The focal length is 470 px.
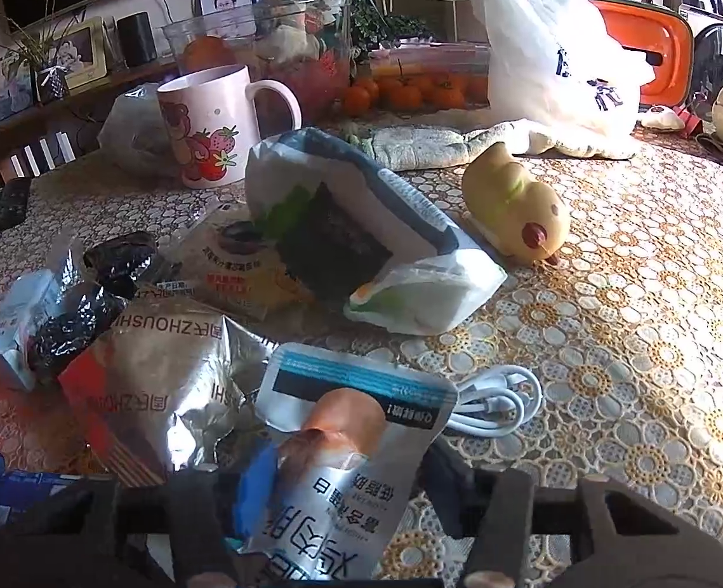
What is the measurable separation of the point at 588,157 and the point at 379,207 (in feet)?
0.99

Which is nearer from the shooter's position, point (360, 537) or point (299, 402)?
point (360, 537)

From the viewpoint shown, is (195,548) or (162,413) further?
(162,413)

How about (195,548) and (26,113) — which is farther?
(26,113)

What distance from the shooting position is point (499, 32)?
360 mm

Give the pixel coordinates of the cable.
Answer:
[496,400]

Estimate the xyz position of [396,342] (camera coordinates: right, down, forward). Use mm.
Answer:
(16, 22, 217)

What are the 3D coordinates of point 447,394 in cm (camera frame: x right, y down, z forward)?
(2.7, 3.1, 14.4)

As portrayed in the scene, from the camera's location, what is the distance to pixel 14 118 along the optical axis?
4.551 ft

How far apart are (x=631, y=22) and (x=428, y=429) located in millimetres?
539

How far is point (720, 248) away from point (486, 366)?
21.5cm

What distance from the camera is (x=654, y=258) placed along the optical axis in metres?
0.26

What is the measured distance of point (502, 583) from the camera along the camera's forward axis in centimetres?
5.3

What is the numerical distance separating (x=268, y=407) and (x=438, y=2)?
5.999 ft

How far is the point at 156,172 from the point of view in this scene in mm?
418

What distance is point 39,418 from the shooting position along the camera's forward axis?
19.6 cm

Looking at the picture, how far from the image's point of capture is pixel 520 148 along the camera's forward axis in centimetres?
37.7

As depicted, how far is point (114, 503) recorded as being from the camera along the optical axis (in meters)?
0.07
